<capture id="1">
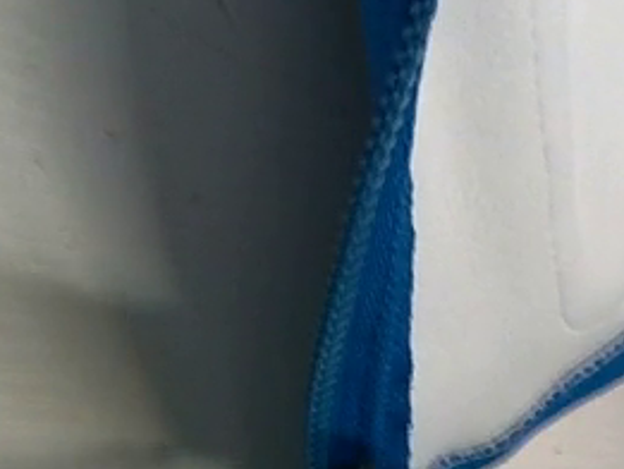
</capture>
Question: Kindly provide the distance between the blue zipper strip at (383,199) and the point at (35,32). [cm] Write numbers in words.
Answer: five centimetres

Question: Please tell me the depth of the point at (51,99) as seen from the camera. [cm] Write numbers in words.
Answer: thirteen centimetres

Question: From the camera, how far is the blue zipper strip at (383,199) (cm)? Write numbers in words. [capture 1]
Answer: twelve centimetres

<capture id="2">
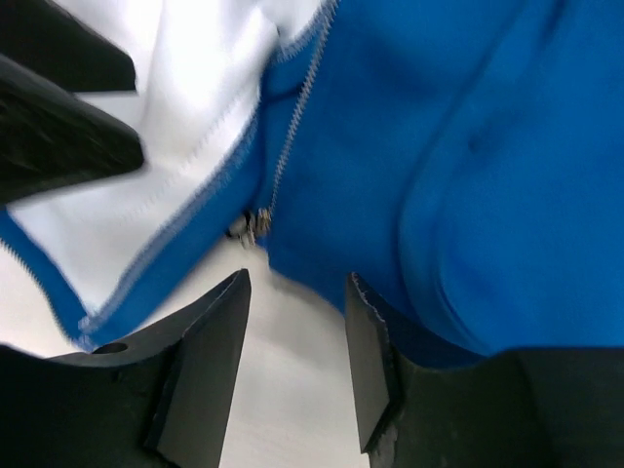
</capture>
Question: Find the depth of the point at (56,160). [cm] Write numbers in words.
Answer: ten centimetres

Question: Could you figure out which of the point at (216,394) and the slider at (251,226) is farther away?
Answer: the slider at (251,226)

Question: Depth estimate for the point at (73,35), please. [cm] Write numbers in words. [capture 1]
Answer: thirteen centimetres

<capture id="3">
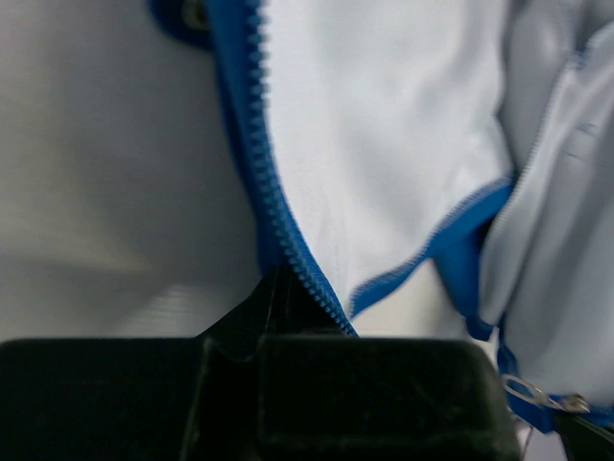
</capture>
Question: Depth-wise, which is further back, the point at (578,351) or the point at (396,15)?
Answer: the point at (578,351)

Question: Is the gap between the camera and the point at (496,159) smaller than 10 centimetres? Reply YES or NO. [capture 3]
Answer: NO

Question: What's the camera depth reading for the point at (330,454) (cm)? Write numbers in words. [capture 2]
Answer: twenty centimetres

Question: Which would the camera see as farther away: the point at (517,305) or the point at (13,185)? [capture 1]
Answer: the point at (517,305)

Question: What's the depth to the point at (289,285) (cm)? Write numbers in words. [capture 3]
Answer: twelve centimetres

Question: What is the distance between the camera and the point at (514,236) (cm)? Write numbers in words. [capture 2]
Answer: fourteen centimetres

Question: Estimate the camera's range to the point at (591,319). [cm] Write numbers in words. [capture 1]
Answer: nineteen centimetres

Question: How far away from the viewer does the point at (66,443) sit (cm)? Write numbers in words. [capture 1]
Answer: fourteen centimetres

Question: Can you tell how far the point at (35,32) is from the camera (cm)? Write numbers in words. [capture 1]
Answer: thirteen centimetres

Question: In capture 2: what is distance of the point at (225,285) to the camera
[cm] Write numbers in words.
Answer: thirteen centimetres

